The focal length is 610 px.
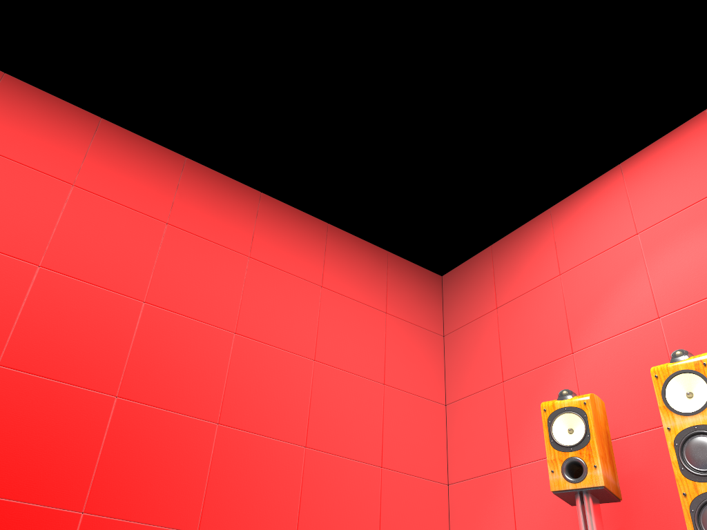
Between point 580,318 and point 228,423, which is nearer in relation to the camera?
point 228,423

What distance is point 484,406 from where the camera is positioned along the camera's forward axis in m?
3.65

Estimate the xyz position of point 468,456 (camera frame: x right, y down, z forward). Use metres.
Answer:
(0.68, 1.13, 3.61)

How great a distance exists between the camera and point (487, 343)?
383 centimetres

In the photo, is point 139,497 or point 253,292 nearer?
point 139,497

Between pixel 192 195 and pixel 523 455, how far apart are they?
2330mm

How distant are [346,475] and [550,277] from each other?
1.62 metres

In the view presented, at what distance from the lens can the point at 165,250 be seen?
3.26 m

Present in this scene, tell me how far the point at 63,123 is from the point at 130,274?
0.91 m

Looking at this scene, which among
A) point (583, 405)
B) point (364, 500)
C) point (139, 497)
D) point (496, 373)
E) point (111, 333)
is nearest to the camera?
point (583, 405)

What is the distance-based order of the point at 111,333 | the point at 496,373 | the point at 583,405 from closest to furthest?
1. the point at 583,405
2. the point at 111,333
3. the point at 496,373

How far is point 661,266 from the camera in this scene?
2.99 meters

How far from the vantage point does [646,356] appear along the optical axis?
288 cm

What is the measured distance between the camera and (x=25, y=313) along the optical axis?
2707mm

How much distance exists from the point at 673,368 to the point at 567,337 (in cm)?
117

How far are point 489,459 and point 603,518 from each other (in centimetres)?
79

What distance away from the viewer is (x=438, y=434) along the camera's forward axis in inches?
150

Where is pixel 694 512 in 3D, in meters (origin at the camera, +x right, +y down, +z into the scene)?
(1.07, 0.77, 1.92)

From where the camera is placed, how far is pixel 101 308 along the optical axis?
2913 mm

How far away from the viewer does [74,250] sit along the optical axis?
2.97 meters

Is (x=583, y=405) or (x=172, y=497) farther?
(x=172, y=497)

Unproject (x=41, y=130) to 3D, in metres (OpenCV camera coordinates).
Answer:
(-1.60, -0.69, 3.15)

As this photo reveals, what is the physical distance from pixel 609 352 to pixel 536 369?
465mm
